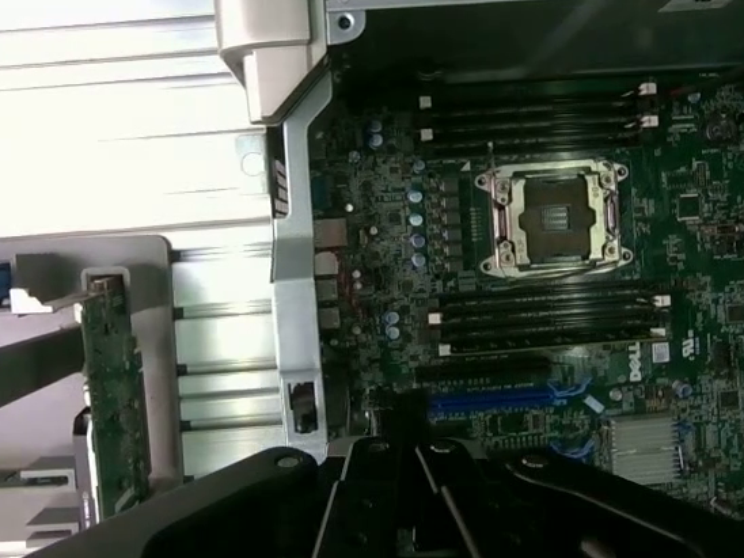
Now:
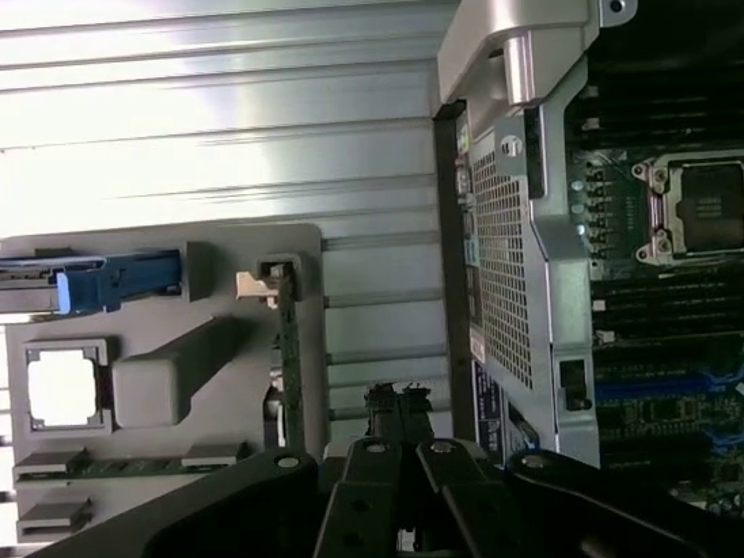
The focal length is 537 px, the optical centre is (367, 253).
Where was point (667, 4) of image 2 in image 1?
[413, 20]
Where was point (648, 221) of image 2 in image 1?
[492, 233]
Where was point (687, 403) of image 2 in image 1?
[535, 417]
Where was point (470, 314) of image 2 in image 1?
hidden
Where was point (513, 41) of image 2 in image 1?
[246, 59]
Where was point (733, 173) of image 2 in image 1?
[578, 183]
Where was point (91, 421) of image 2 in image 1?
out of view
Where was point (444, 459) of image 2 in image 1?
on the gripper
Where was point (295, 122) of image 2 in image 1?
[142, 134]
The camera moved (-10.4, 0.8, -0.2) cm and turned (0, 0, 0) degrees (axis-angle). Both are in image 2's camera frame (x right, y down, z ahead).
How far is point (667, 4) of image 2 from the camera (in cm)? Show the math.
Same point in image 1: (413, 20)
Lens distortion: small
Corrected for the turn = (413, 20) rotated by (0, 0, 0) degrees = (413, 20)
Disparity in x = 413 - 667 = -254 px
Pixels from centre = 413 - 367 = 46 px
Depth = (focal length × move right - pixels from centre × move ahead) / disparity = (537 × (-10.4) - 46 × (-0.2)) / (-254) = (-5584.8 - (-9.2)) / (-254) = -5575.6 / (-254) = 22.0 cm
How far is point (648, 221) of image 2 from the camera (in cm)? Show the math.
Same point in image 1: (492, 233)
Lens distortion: small
Corrected for the turn = (492, 233) rotated by (0, 0, 0) degrees = (492, 233)
Disparity in x = 492 - 648 = -156 px
Pixels from centre = 492 - 367 = 125 px
Depth = (focal length × move right - pixels from centre × move ahead) / disparity = (537 × (-10.4) - 125 × (-0.2)) / (-156) = (-5584.8 - (-25)) / (-156) = -5559.8 / (-156) = 35.6 cm
